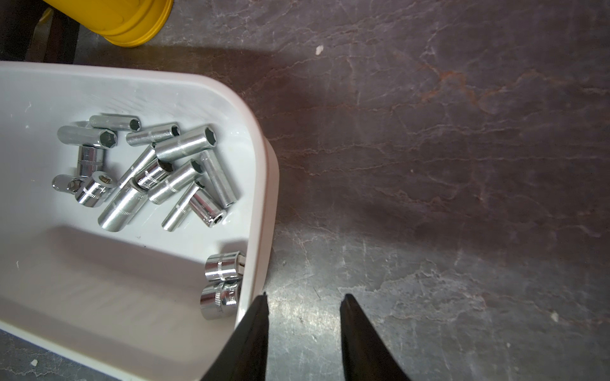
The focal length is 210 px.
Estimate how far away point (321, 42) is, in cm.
16.9
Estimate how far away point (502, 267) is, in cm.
14.4
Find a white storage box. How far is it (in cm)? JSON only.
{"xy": [100, 292], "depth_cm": 17.8}
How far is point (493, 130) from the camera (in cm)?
14.6
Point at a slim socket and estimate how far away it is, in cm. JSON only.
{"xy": [179, 147], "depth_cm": 17.9}
